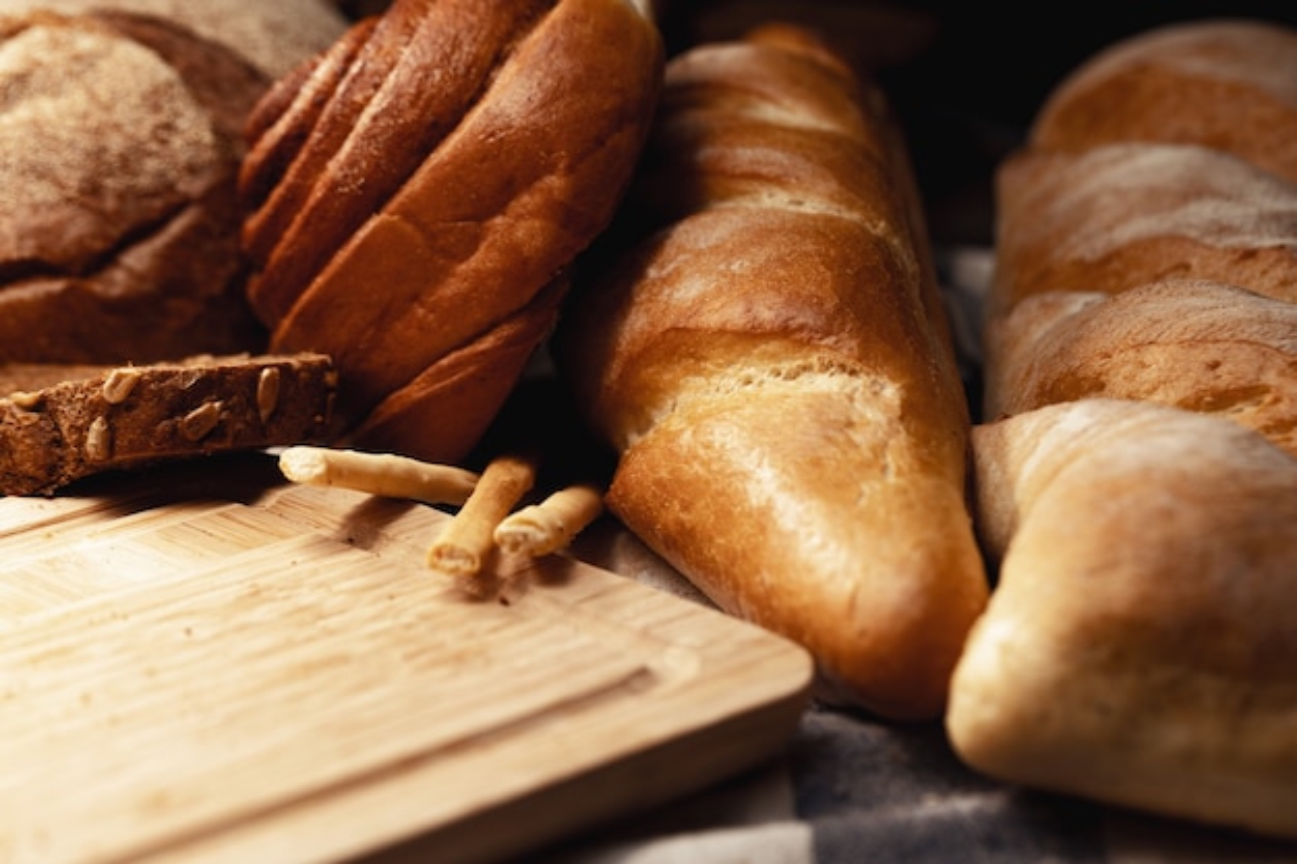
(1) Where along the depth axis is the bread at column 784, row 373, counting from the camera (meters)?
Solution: About 0.541 m.
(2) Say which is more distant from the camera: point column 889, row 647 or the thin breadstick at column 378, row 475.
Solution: The thin breadstick at column 378, row 475.
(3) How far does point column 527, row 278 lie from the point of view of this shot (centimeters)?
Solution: About 57.7 cm.
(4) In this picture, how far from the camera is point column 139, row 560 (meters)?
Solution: About 0.534 m.
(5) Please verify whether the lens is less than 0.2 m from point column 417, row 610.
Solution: No.
